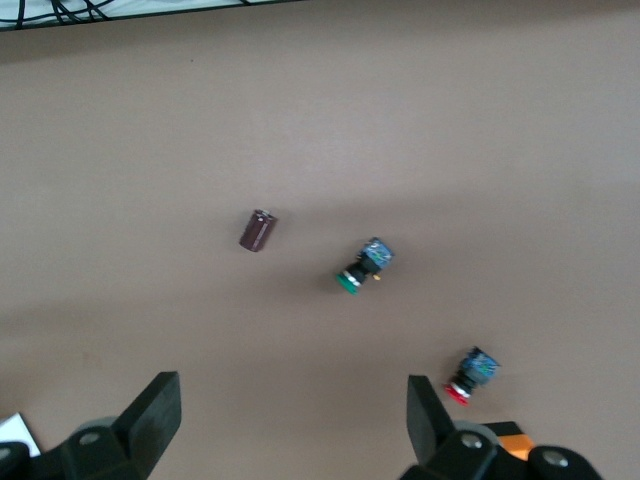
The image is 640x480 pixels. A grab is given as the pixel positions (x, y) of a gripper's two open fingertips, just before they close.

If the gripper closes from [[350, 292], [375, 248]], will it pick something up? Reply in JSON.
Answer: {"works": false, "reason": "finger_hits_object"}

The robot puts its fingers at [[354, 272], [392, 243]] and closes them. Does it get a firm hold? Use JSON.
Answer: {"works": false, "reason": "finger_hits_object"}

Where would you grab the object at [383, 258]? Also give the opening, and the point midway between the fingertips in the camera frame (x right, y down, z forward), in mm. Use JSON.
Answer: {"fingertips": [[349, 250], [382, 281]], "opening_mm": 63, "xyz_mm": [60, 34, 531]}

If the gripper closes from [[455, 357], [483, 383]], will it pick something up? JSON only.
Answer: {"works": true}

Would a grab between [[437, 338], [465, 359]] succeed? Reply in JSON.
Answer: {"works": false, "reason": "finger_hits_object"}

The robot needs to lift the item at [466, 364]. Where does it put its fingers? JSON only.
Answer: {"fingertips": [[451, 354], [484, 388]]}

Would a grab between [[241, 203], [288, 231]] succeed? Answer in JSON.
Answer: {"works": true}

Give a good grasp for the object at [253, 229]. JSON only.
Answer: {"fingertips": [[242, 221], [276, 238]]}

